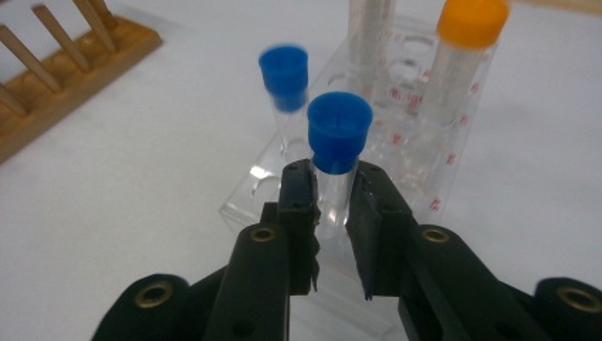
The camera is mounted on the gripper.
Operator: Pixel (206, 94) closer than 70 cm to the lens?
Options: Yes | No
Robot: Yes
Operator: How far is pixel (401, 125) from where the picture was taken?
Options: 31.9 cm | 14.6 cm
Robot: 14.6 cm
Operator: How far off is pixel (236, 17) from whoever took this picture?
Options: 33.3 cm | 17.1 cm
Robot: 33.3 cm
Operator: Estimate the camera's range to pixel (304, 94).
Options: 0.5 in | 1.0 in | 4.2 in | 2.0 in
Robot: 4.2 in
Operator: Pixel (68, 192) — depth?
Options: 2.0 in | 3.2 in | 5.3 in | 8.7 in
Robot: 8.7 in
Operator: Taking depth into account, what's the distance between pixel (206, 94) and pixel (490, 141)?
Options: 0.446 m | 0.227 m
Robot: 0.227 m
